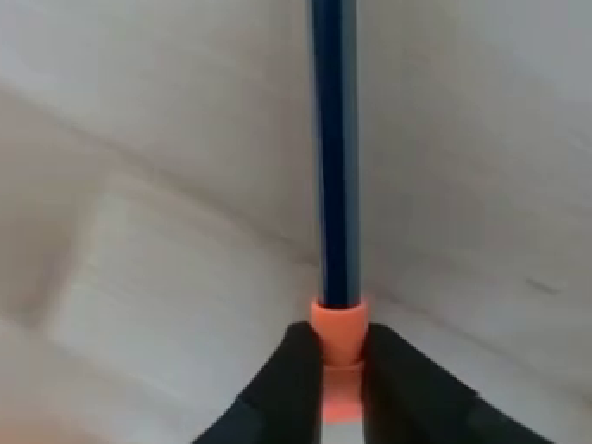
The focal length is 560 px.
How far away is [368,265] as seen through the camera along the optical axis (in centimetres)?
11.0

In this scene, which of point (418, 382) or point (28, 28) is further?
point (28, 28)

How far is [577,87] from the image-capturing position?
96 millimetres

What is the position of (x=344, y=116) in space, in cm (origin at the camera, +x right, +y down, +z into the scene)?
(0.8, -1.6, 9.1)

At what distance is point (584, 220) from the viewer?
10.3 centimetres

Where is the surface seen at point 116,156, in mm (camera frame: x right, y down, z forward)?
(-34, -12, 108)

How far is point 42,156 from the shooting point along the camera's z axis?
0.358ft

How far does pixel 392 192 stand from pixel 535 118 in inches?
1.06

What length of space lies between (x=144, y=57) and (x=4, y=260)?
5.2cm

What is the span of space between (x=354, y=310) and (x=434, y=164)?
0.097 feet

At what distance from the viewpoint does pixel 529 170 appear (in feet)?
0.331

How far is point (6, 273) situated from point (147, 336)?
32 millimetres

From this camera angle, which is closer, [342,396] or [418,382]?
[418,382]

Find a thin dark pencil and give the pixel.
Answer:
[333,118]

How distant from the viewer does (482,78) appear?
0.318 ft

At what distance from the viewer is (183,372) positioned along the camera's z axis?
12.2 centimetres

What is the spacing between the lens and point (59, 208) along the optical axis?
0.368 ft
